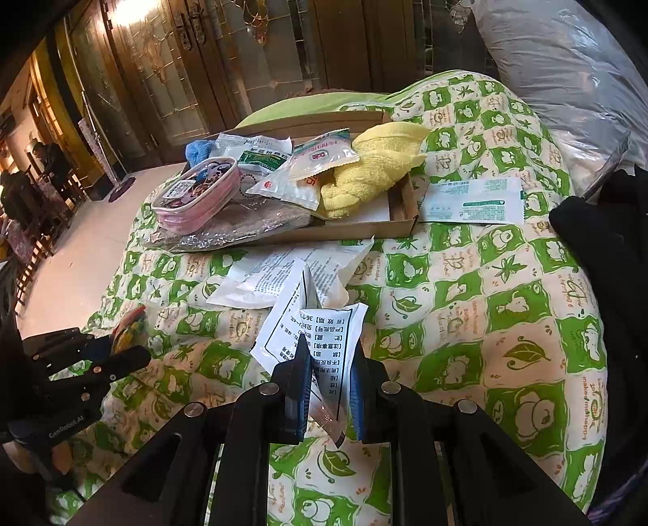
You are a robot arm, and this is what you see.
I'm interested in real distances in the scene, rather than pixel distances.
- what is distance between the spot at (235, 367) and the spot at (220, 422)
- approximately 18.1cm
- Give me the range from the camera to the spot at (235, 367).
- approximately 23.2cm
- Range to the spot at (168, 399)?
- approximately 17.0cm
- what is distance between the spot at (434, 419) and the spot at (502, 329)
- approximately 12.7cm
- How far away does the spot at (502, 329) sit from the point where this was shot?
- approximately 15.3cm
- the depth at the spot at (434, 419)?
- approximately 6.8cm
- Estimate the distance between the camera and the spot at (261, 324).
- approximately 26.0cm
